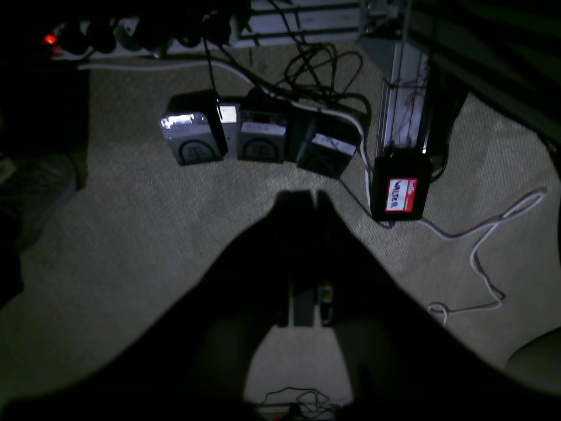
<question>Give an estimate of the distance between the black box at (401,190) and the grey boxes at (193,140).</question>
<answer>~404 millimetres</answer>
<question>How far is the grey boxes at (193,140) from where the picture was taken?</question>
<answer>~609 millimetres</answer>
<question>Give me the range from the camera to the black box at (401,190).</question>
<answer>~592 millimetres</answer>
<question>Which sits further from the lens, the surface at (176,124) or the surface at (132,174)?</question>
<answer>The surface at (132,174)</answer>
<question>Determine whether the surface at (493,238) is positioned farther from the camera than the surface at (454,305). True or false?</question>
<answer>False</answer>
